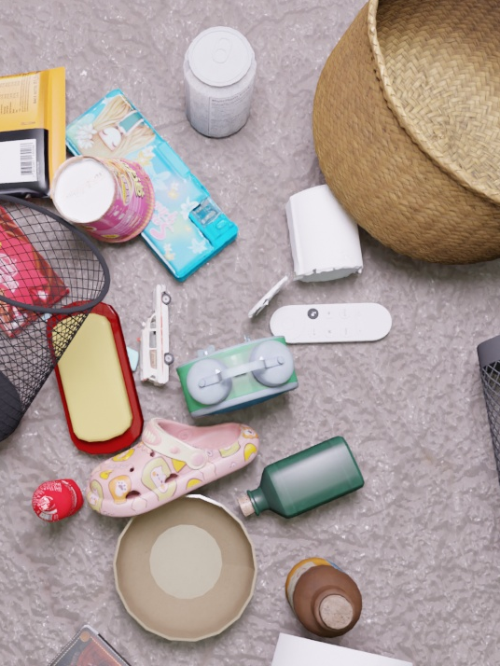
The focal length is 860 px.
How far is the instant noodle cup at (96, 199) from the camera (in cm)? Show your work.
Edges: (51, 197), (154, 197)
Real size ≈ 11.2 cm
Size in pixels = 154 − 51 = 103 px
Distance from the camera = focal length × real size ÷ size in pixels = 860 × 11.2 ÷ 103 = 93.5 cm
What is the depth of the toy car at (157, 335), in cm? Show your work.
Edges: (158, 284), (154, 385)
Real size ≈ 11.4 cm
Size in pixels = √((158 − 154)² + (385 − 284)²) = 101 px
Distance from the camera = focal length × real size ÷ size in pixels = 860 × 11.4 ÷ 101 = 97.1 cm
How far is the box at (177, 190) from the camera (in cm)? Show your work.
Edges: (88, 109), (210, 258)
Real size ≈ 22.4 cm
Size in pixels = √((210 − 88)² + (258 − 109)²) = 193 px
Distance from the camera = focal length × real size ÷ size in pixels = 860 × 22.4 ÷ 193 = 99.8 cm
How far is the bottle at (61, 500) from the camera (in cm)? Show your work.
Edges: (31, 500), (83, 500)
Real size ≈ 5.5 cm
Size in pixels = 83 − 31 = 52 px
Distance from the camera = focal length × real size ÷ size in pixels = 860 × 5.5 ÷ 52 = 91.0 cm
